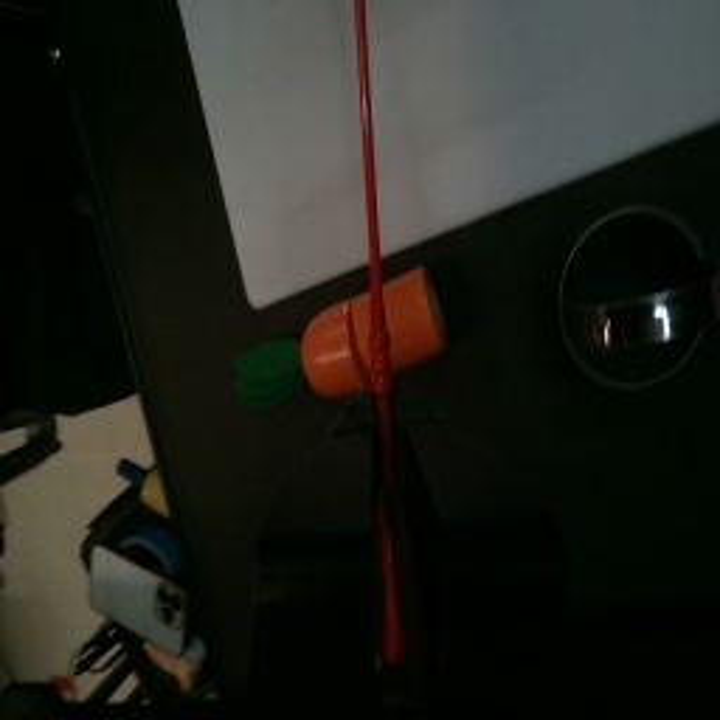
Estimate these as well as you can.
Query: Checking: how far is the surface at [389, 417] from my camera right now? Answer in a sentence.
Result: Looking through the camera, the surface at [389, 417] is about 119 millimetres away.
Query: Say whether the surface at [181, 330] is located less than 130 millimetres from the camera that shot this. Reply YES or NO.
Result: NO.
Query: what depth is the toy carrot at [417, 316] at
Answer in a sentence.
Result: Seen from the camera, the toy carrot at [417, 316] lies at a depth of 204 millimetres.
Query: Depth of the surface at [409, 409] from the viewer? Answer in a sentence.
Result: Measured from the camera, the surface at [409, 409] is 121 millimetres away.
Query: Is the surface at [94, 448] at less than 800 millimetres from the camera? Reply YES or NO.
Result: NO.
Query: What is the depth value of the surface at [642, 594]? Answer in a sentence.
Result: The range from the camera to the surface at [642, 594] is 221 millimetres.
